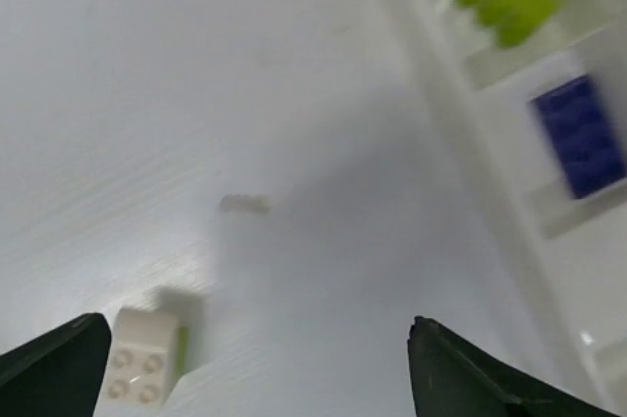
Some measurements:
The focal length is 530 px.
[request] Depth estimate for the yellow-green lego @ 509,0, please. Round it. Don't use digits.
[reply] Twenty-seven centimetres
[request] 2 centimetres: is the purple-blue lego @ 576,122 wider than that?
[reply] Yes
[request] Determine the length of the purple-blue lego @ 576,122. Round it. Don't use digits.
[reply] Six centimetres
